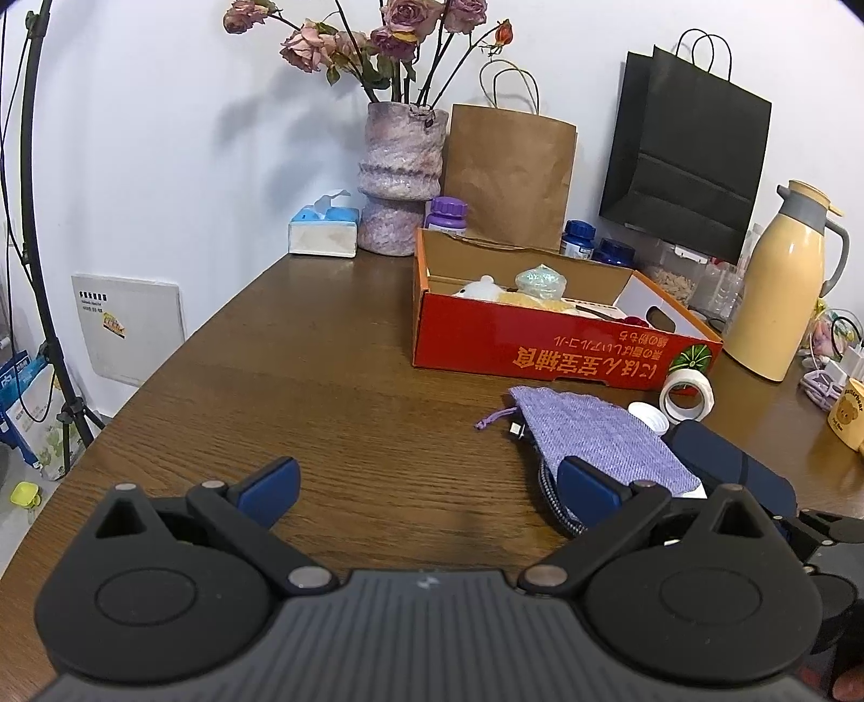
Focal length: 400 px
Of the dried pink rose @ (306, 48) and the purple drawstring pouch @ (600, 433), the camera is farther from the dried pink rose.
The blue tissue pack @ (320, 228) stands 62 mm high.
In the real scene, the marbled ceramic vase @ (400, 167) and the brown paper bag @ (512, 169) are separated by 177 mm, point to point.
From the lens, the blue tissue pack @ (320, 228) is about 552 mm away.
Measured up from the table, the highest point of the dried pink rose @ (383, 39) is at 328 mm.
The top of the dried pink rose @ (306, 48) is 332 mm above the table.
